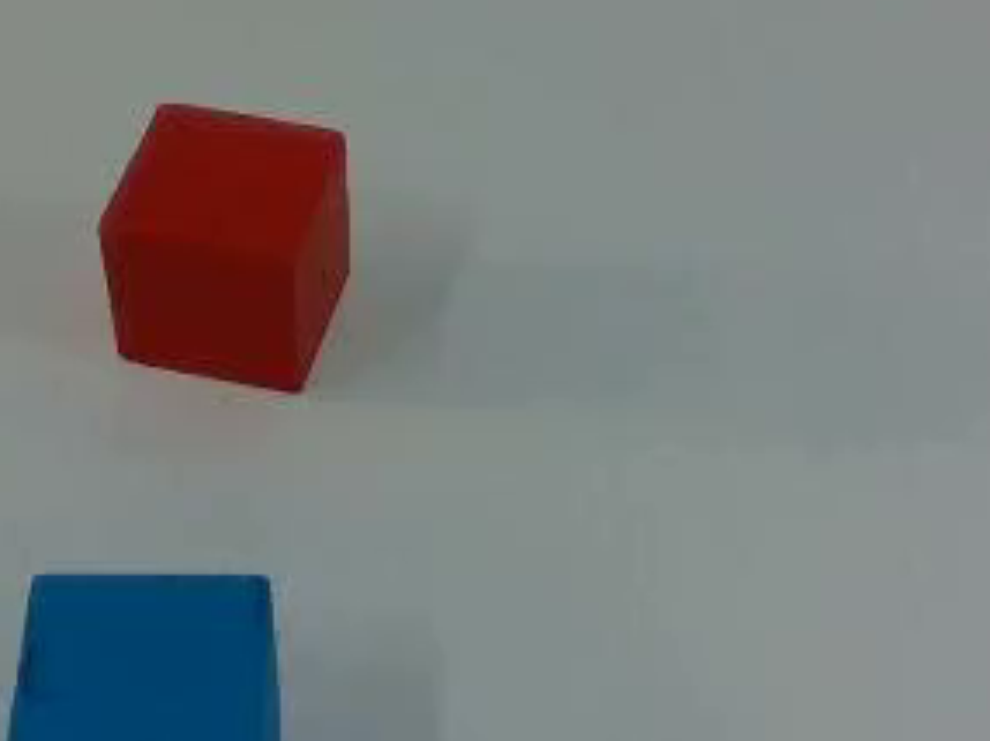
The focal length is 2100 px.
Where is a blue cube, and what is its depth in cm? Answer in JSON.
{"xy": [143, 735], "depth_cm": 40.2}
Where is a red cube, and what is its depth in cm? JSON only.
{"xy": [226, 247], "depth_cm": 49.4}
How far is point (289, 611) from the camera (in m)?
0.483
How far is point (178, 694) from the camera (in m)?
0.407
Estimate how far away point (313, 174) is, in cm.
50.7
